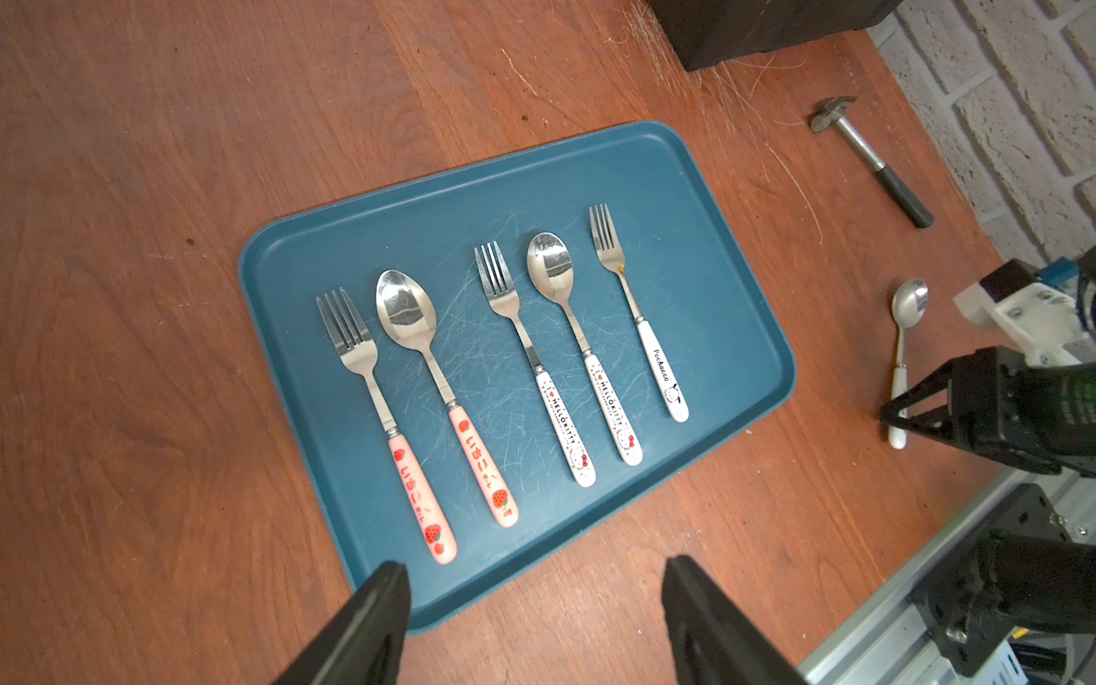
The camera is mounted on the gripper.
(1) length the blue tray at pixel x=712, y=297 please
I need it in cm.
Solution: 38.8
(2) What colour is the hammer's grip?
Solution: The hammer's grip is black.
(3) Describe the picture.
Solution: Forks and spoons with decorated handles lie in a tray on a brown surface, with a hammer, another spoon and a robotic gripper off to the right.
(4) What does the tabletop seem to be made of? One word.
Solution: Wood
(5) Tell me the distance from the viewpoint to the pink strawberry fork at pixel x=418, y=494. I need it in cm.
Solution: 24.5
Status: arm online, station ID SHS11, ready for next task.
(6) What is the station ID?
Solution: The station ID is SHS11.
